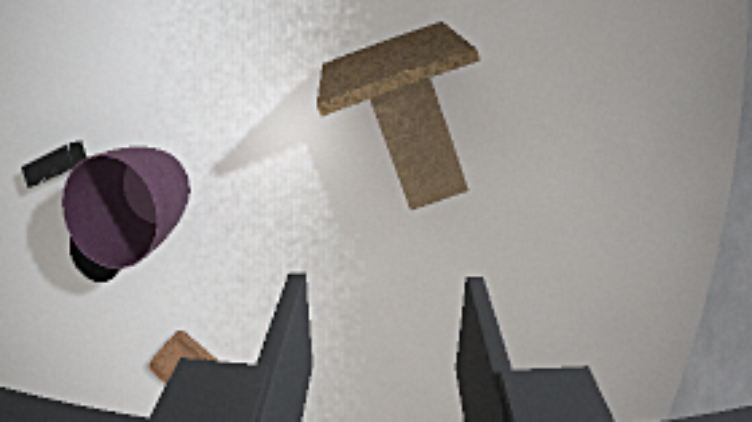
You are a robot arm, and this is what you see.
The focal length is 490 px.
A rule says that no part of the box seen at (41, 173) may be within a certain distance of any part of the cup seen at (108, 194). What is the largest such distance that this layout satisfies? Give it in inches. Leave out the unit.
1.3
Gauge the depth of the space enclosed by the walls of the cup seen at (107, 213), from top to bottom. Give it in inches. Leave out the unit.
3.1
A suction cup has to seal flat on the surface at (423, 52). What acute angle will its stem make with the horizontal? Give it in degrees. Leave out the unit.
17
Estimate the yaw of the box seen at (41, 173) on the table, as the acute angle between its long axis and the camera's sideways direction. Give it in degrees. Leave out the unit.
16
